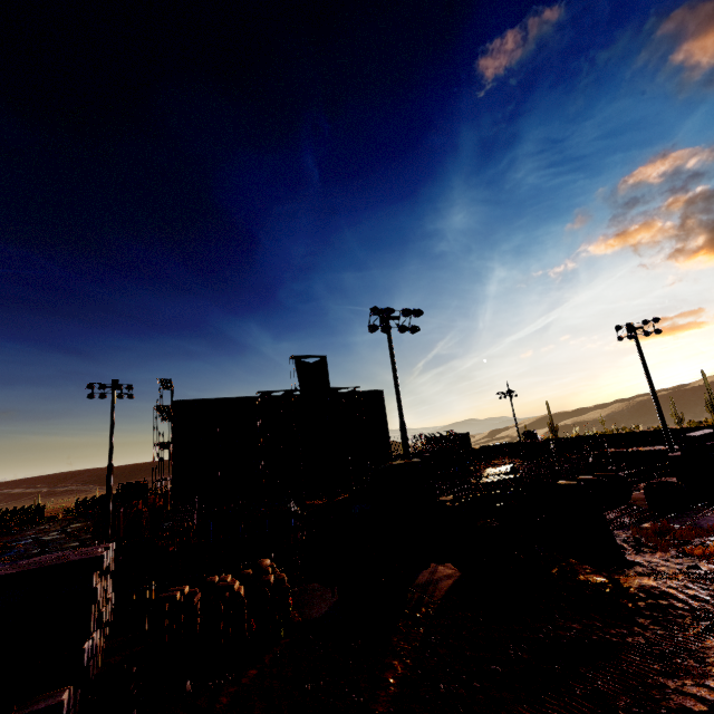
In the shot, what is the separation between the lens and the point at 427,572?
13578 mm

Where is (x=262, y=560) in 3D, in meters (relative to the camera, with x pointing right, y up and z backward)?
(-3.25, -7.02, -12.30)

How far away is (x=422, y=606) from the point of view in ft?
36.0

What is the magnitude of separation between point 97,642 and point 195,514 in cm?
2685

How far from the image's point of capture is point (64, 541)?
31.8m

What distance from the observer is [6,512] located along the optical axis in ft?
159

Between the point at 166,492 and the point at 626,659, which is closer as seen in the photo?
the point at 626,659

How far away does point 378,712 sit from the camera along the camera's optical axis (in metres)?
6.85

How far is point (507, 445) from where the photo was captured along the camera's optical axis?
63562 mm

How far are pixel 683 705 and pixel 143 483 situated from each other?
1390 inches

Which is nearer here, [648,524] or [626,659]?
[626,659]

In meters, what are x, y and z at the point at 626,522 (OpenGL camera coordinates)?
(12.33, -7.58, -16.34)

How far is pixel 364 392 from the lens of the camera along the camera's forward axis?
45094mm

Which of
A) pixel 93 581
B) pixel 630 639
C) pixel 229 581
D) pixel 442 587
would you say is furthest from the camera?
pixel 442 587

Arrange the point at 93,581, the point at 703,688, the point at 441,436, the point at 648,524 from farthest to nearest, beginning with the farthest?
the point at 441,436
the point at 648,524
the point at 93,581
the point at 703,688

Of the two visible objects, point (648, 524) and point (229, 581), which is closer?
point (229, 581)

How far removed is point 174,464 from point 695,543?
37342mm

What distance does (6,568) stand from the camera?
923 centimetres

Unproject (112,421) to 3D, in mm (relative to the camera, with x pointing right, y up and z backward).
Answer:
(-16334, -4279, -23812)

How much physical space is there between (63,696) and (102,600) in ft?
9.50

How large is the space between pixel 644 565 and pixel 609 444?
171 feet

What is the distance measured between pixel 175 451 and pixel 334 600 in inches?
1122

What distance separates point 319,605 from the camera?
11.9 metres
